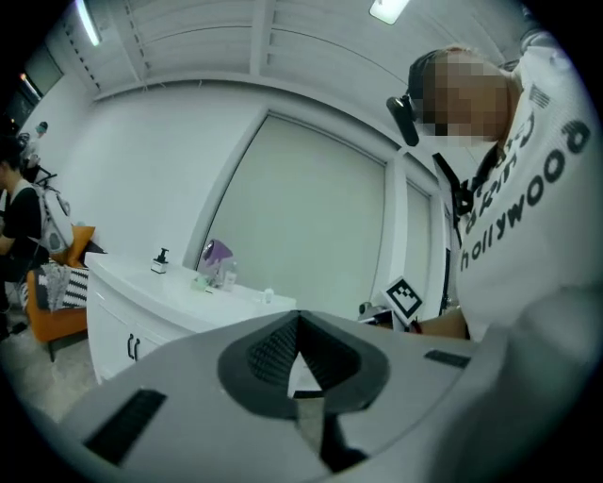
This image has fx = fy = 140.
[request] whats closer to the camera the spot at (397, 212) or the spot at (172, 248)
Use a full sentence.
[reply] When the spot at (397, 212) and the spot at (172, 248) are compared by distance to the camera, the closer is the spot at (172, 248).
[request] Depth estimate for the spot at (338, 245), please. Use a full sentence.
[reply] Along the camera's viewing axis, the spot at (338, 245) is 124.5cm out.
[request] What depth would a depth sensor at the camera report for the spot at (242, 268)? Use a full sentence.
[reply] The picture puts the spot at (242, 268) at a depth of 102.0cm.
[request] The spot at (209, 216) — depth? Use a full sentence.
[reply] Seen from the camera, the spot at (209, 216) lies at a depth of 96.9cm.
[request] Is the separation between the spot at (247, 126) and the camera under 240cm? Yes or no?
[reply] yes
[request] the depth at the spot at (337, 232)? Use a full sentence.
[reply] The z-distance from the camera to the spot at (337, 232) is 126.3cm.
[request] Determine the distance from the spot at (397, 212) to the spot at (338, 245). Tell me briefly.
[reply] The spot at (397, 212) and the spot at (338, 245) are 73.9cm apart.
